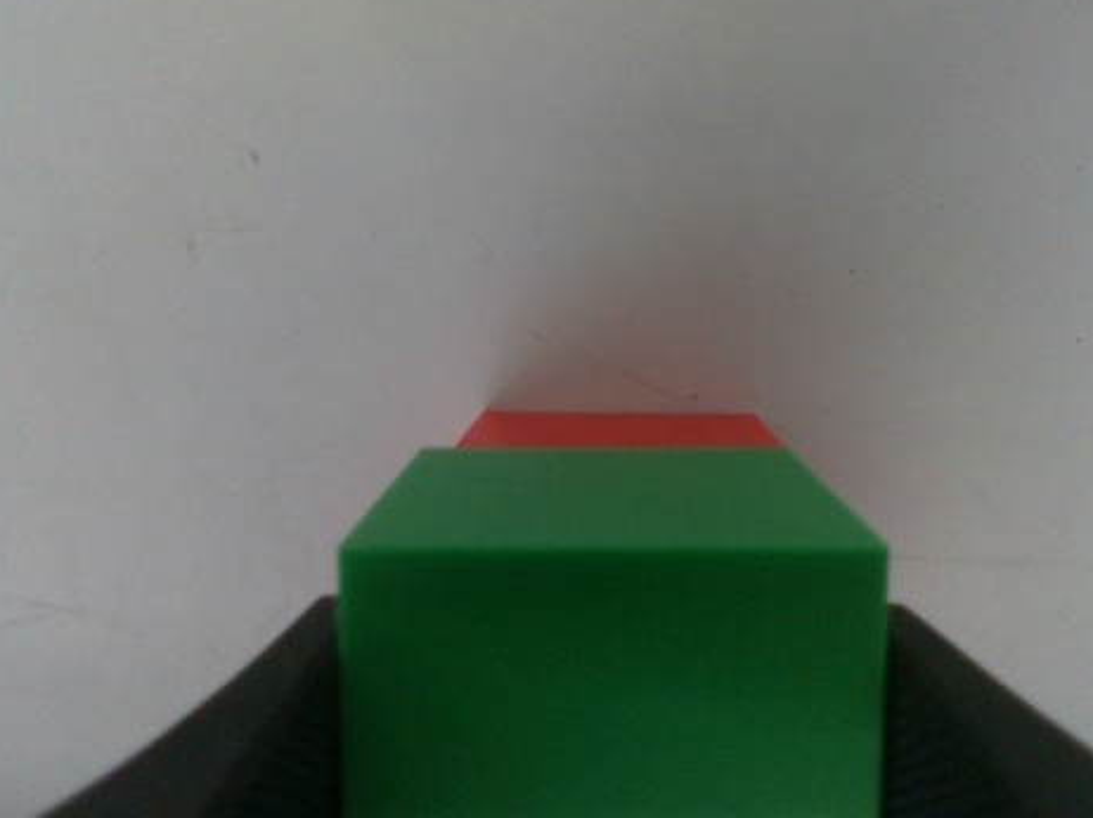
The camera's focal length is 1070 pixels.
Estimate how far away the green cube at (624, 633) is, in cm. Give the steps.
Physical span ≈ 5.3 cm
Edge pixels: (339, 633), (883, 633)
Apparent span = 883 - 339 = 544 px
Depth = focal length · physical span / apparent span = 1070 · 5.3 / 544 = 10.4 cm
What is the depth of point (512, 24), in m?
0.18
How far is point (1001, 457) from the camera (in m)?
0.19
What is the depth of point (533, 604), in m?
0.11
